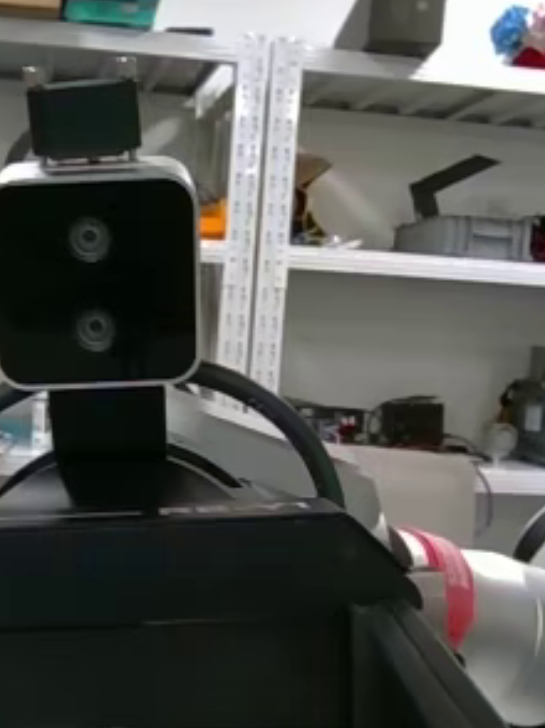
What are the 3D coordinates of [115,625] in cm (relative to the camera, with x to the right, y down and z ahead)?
(-2.9, 4.9, 17.7)

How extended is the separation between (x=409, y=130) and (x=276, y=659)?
3.26 metres

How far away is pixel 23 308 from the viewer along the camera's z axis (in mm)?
199

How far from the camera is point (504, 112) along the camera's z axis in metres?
3.21

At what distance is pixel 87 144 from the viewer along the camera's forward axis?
0.20 m

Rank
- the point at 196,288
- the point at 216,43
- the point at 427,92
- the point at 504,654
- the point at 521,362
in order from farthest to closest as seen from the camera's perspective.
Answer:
the point at 521,362, the point at 427,92, the point at 216,43, the point at 504,654, the point at 196,288

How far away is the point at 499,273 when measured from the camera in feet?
9.72

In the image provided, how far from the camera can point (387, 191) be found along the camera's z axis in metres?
3.29

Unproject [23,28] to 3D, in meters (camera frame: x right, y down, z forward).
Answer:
(-0.633, -0.846, 2.522)

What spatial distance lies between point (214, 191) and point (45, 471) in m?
2.72

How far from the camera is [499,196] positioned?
3372 mm

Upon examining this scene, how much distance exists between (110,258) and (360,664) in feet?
0.30

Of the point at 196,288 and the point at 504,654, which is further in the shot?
the point at 504,654

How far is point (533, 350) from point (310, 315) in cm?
75.6

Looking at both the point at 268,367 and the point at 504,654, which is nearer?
the point at 504,654

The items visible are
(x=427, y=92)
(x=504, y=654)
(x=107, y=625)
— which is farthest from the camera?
(x=427, y=92)

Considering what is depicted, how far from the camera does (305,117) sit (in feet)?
10.59

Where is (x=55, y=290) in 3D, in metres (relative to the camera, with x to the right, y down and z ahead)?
(-0.044, -0.015, 0.198)

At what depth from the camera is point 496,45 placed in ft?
10.51

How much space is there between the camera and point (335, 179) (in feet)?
10.56

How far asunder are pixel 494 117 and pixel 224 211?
1.04 m

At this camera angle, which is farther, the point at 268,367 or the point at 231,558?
the point at 268,367

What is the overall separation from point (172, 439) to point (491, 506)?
10.158 ft
